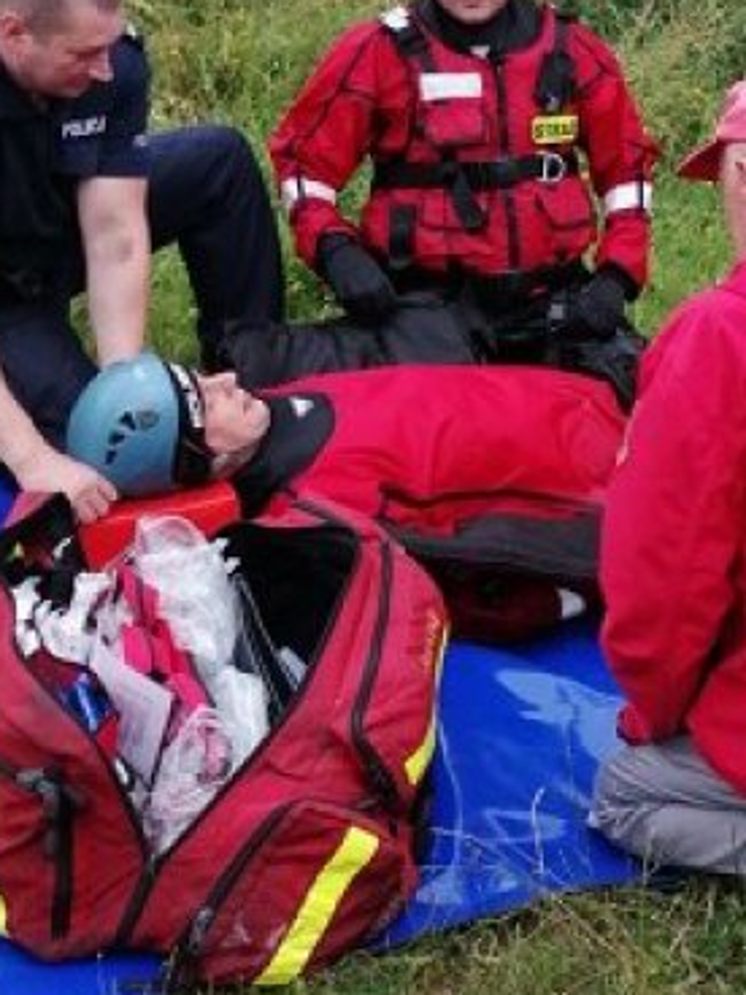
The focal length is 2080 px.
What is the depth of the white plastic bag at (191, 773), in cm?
338.3
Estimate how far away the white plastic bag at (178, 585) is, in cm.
375.0
